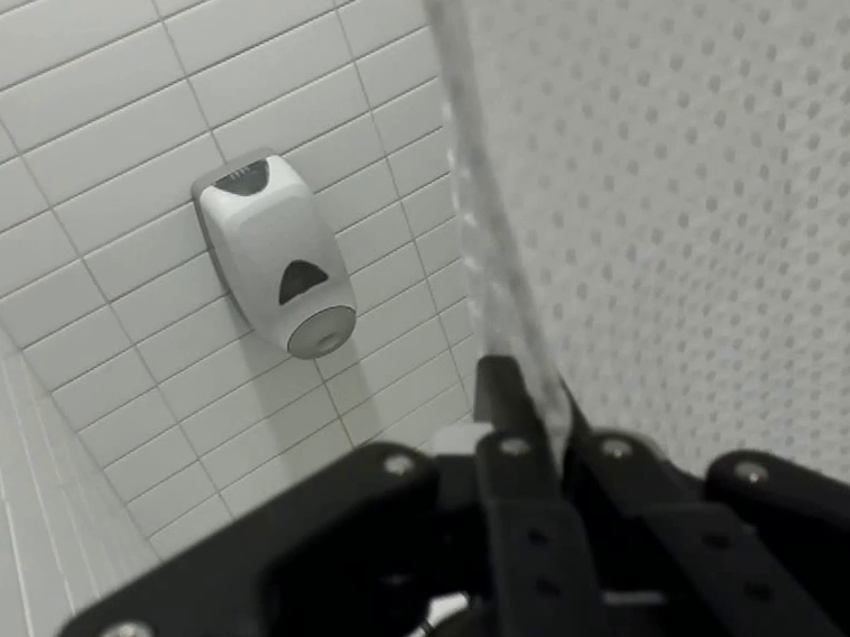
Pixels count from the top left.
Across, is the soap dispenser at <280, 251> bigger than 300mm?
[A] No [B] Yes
A
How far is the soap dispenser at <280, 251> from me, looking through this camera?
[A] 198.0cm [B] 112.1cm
B
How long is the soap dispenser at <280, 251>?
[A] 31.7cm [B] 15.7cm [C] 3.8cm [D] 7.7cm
A
